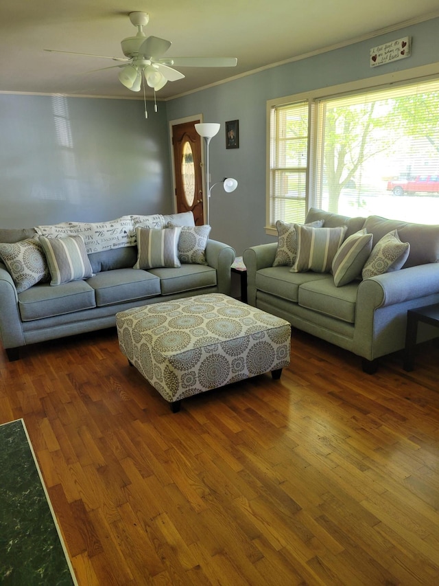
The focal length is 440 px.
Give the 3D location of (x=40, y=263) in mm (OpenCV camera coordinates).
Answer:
(-1441, -237, 3516)

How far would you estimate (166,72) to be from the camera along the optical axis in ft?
10.7

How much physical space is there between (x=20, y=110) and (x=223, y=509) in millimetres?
5932

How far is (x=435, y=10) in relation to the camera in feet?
10.2

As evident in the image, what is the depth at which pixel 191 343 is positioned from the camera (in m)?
2.51

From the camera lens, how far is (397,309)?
9.46ft

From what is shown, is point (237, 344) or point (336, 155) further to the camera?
point (336, 155)

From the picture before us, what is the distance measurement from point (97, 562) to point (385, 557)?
3.44 ft

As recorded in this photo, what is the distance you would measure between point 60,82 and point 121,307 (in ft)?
10.7

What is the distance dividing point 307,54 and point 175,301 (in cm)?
285

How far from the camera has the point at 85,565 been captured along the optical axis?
62.9 inches

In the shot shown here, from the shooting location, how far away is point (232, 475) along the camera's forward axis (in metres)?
2.04

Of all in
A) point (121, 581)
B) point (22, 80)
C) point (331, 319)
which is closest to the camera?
point (121, 581)

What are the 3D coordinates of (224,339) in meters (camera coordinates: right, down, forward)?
(0.03, 0.27, 2.58)

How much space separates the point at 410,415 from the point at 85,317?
8.09 feet

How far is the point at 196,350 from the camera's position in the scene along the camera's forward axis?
97.7 inches

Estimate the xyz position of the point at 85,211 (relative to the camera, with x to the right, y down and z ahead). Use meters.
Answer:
(-2.03, -1.23, 6.61)

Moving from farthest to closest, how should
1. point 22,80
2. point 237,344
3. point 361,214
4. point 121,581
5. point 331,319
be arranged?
1. point 22,80
2. point 361,214
3. point 331,319
4. point 237,344
5. point 121,581

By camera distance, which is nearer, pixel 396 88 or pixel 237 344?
pixel 237 344

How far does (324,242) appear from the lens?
3.59m

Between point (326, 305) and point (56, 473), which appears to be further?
point (326, 305)

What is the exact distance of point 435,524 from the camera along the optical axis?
67.7 inches

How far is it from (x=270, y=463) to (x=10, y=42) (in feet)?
12.4
